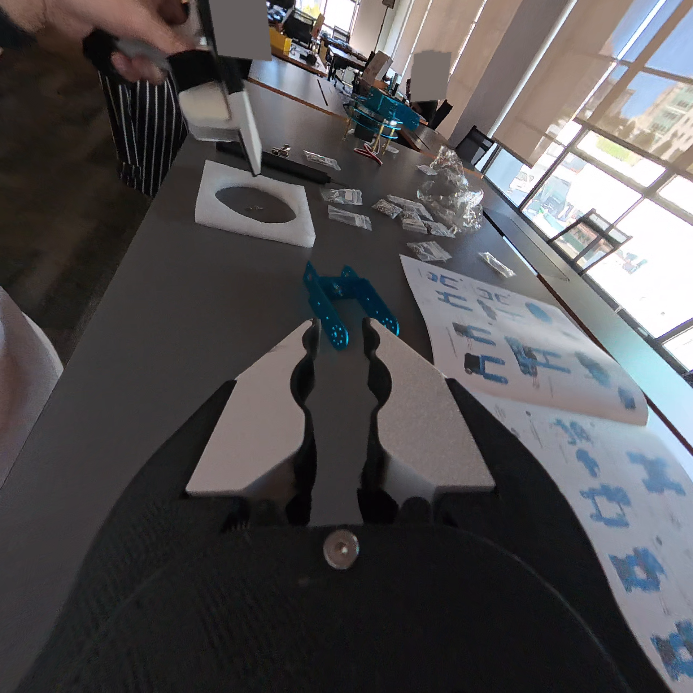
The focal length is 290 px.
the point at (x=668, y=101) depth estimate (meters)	2.76
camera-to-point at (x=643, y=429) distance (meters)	0.32
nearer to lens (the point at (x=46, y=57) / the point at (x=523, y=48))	point at (x=46, y=57)
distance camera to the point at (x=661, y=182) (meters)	2.79
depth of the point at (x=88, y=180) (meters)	1.92
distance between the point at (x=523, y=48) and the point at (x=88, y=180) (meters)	5.50
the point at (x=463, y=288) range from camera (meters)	0.39
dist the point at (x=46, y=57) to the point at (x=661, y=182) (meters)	6.05
